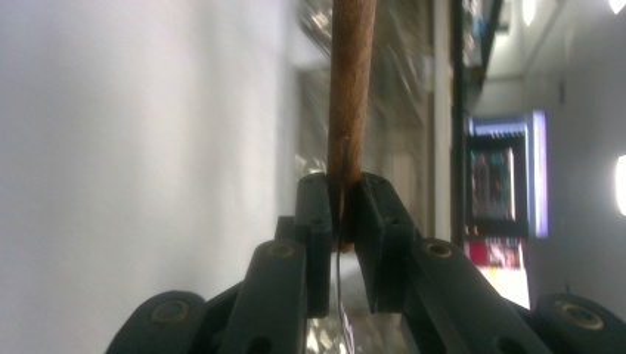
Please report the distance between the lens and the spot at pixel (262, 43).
The spot at pixel (262, 43) sits about 8.6 inches away.

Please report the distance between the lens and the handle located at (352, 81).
The handle located at (352, 81) sits about 3.0 inches away.

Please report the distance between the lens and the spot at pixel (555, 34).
The spot at pixel (555, 34) sits about 125.7 inches away.

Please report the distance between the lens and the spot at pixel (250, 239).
The spot at pixel (250, 239) sits about 7.9 inches away.

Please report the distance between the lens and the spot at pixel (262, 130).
The spot at pixel (262, 130) sits about 8.5 inches away.

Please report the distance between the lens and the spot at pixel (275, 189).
The spot at pixel (275, 189) sits about 9.1 inches away.

